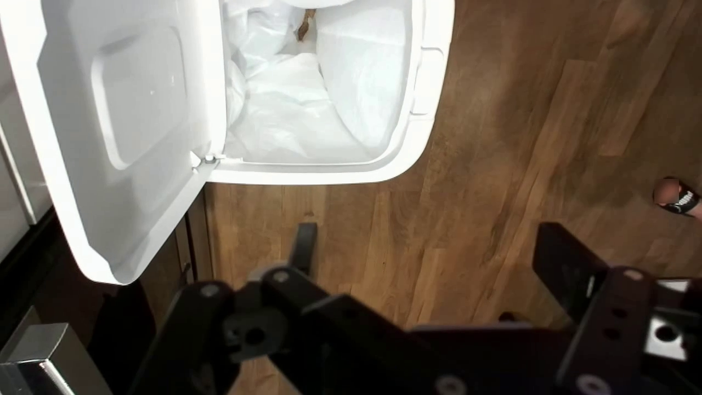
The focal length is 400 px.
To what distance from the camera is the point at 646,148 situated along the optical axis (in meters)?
1.410

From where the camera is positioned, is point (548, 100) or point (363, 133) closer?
point (363, 133)

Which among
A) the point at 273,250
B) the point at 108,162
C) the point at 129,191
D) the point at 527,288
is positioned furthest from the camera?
the point at 527,288

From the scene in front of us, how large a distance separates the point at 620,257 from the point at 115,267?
190.1 centimetres

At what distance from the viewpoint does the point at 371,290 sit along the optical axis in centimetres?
156.7

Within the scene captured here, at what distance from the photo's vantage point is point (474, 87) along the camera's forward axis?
119.3cm

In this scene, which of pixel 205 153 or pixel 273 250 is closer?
pixel 205 153

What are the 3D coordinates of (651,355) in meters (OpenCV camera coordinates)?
(0.081, 0.042, 0.110)

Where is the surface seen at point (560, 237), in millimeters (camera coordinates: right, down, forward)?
(73, 14, 143)

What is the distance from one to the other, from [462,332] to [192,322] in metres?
0.063

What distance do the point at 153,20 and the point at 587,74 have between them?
1256 mm

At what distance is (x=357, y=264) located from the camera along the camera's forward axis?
1.480m

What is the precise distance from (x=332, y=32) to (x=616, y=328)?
0.645m

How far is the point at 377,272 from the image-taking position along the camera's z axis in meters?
1.521

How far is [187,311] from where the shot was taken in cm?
9.8

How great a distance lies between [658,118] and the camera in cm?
134.7

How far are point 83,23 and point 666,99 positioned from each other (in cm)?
160.1

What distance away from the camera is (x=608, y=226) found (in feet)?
5.199

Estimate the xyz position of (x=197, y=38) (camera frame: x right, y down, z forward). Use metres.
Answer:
(-0.182, -0.187, 0.470)

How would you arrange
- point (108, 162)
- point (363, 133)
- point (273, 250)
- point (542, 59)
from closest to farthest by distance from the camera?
point (108, 162) < point (363, 133) < point (542, 59) < point (273, 250)

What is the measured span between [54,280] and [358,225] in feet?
3.439

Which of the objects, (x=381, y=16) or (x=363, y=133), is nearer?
(x=381, y=16)

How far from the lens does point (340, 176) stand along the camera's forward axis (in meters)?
0.579
